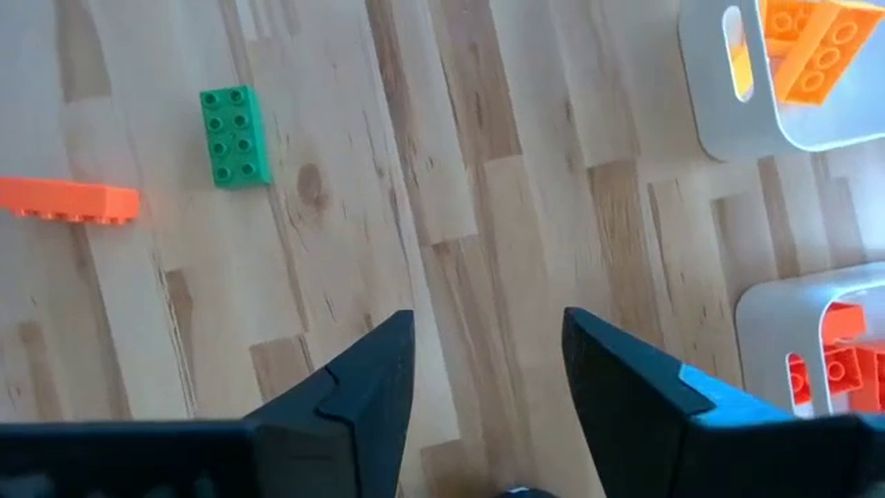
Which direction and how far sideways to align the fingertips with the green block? About 0.155 meters to the left, I think.
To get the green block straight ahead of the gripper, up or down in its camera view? It has to go up to point at the green block.
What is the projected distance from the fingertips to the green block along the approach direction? Roughly 0.211 meters.
